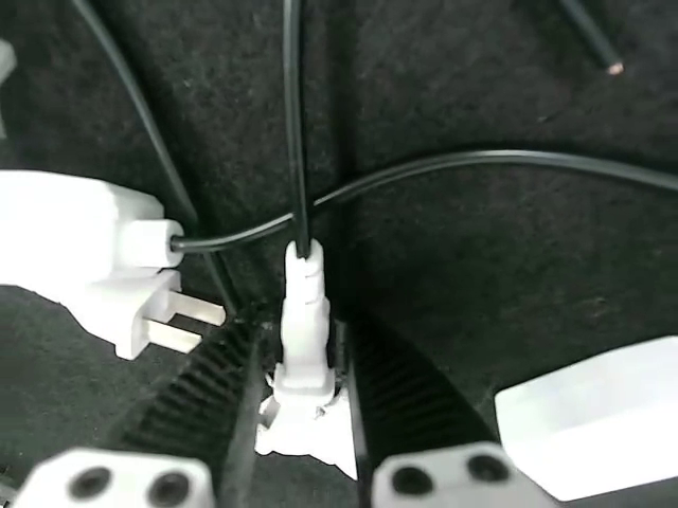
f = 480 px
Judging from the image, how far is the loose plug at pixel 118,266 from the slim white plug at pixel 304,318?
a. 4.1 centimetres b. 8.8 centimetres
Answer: a. 4.1 centimetres
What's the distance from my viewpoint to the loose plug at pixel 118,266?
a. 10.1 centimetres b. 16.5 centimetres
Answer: a. 10.1 centimetres
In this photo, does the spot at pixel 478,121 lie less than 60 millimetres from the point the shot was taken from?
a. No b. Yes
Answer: a. No
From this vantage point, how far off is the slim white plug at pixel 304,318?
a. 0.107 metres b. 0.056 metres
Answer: a. 0.107 metres
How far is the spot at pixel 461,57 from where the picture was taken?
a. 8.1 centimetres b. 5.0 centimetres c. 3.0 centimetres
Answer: a. 8.1 centimetres
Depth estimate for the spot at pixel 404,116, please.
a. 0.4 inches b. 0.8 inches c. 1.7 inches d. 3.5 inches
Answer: d. 3.5 inches
